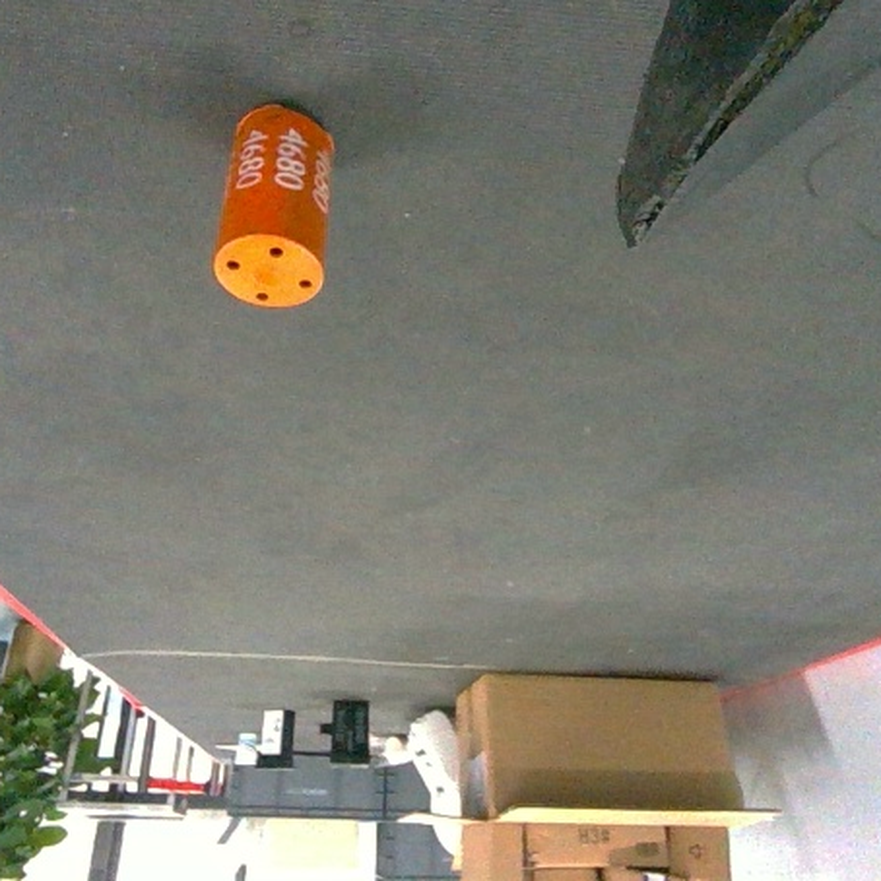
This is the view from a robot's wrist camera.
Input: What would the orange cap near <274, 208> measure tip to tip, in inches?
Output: 3.5
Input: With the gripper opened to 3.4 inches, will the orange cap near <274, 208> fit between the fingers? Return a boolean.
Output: True
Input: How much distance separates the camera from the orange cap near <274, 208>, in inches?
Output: 12.1
